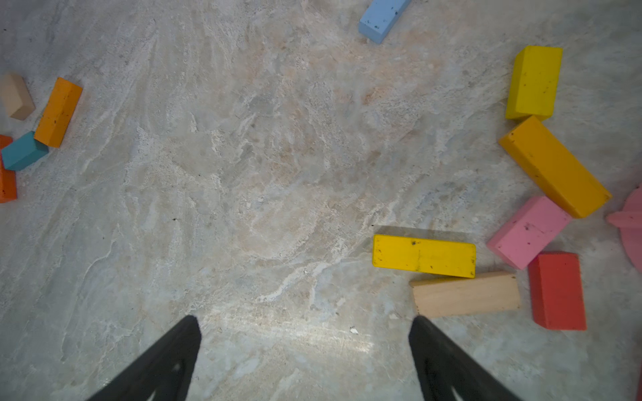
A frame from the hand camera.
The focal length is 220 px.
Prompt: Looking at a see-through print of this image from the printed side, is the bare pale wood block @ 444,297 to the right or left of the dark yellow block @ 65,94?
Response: right

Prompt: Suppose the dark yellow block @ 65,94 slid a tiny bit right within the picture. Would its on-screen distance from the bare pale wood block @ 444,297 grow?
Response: no

